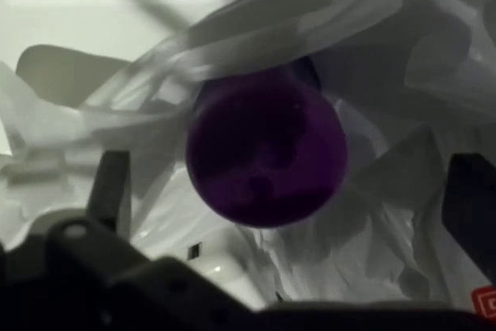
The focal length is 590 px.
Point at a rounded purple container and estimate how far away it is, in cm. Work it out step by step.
Pixel: (266, 149)
Opposite edges: (188, 168), (343, 129)
Span in the image = sqrt((343 - 188)^2 + (168 - 129)^2) = 160 px
Physical span ≈ 4.4 cm
Depth = focal length * physical span / span in the image = 590 * 4.4 / 160 = 16.2 cm
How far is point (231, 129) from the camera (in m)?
0.160
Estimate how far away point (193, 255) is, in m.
0.220
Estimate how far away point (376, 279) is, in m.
0.235
